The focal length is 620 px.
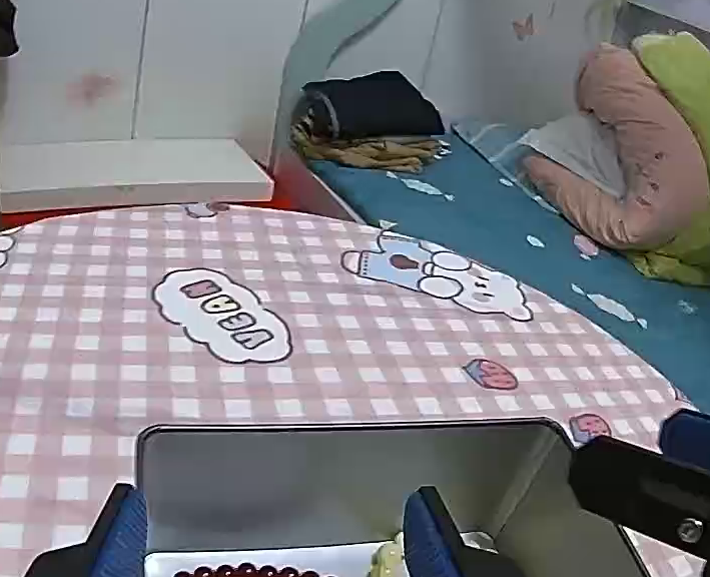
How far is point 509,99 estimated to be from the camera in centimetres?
184.1

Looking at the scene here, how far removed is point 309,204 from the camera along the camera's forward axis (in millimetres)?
1432

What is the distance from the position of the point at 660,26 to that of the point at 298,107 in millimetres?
1238

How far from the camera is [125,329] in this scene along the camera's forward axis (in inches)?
12.04

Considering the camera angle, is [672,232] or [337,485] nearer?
[337,485]

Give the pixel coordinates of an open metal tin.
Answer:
[333,470]

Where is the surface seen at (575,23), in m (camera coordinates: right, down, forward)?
(0.734, -0.865, 1.788)

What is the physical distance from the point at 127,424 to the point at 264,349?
89 mm

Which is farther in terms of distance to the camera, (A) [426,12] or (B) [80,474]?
(A) [426,12]

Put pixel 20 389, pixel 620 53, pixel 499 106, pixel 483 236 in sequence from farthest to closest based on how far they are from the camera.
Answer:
pixel 499 106 > pixel 620 53 > pixel 483 236 > pixel 20 389

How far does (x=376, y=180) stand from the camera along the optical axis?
136.9 centimetres

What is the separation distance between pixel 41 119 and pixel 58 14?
262 millimetres

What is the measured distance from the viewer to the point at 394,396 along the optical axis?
30.9 cm

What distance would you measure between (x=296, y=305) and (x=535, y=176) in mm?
1329

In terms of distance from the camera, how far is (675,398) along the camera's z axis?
370 mm

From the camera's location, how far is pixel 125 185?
1.207m

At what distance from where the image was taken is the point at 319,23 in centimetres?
145.9

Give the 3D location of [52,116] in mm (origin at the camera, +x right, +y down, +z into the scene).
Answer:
(-707, -427, 1306)
